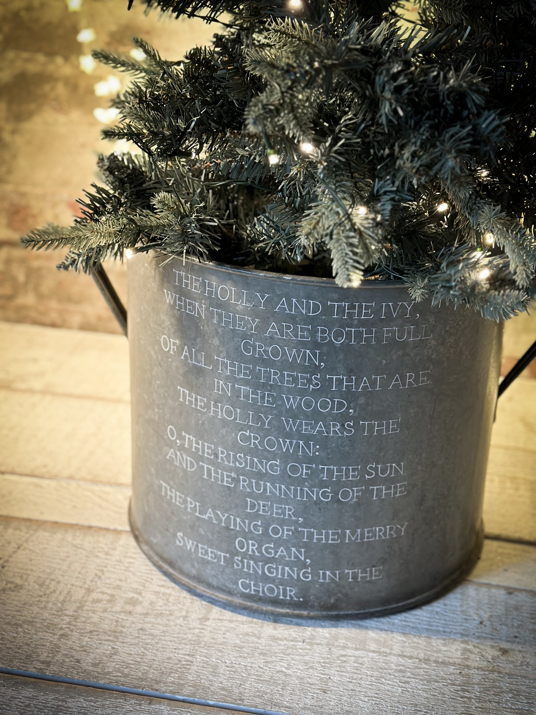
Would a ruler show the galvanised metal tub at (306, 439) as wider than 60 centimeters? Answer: nope
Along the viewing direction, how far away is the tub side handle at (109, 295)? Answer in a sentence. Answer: The z-distance from the camera to the tub side handle at (109, 295) is 86.7 centimeters.
